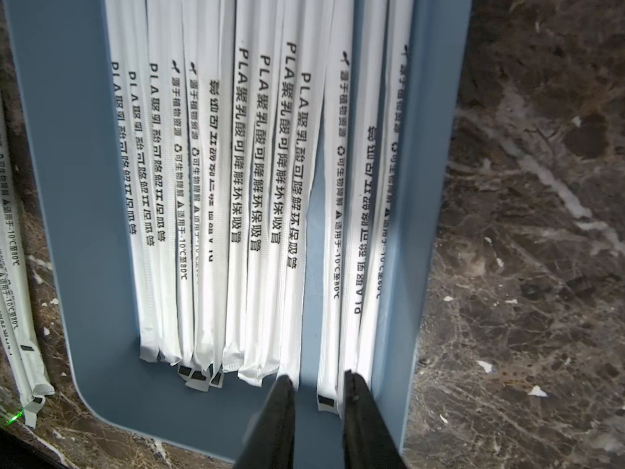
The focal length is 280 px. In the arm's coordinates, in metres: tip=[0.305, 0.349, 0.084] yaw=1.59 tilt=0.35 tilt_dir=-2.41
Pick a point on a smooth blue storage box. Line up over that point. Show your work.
Smooth blue storage box: at (60, 182)
Where the gripper would land: (344, 299)
Offset right in the picture ≈ -0.138 m
Offset up in the picture ≈ 0.059 m
Picture right, in the arm's axes = (cos(yaw), sin(yaw)) = (cos(1.59), sin(1.59)) = (-0.019, 1.000)
Picture up, in the arm's axes = (-sin(yaw), cos(yaw)) = (-1.000, -0.019)
Move = offset right × picture right + offset up × picture up = -0.138 × (-0.019, 1.000) + 0.059 × (-1.000, -0.019) = (-0.056, -0.139) m
Target = tip + move = (0.305, 0.349) + (-0.056, -0.139) = (0.249, 0.210) m
Distance to move = √((-0.056)² + (-0.139)²) = 0.150 m
Already lined up (within 0.02 m)? 0.150 ≥ 0.02, so no
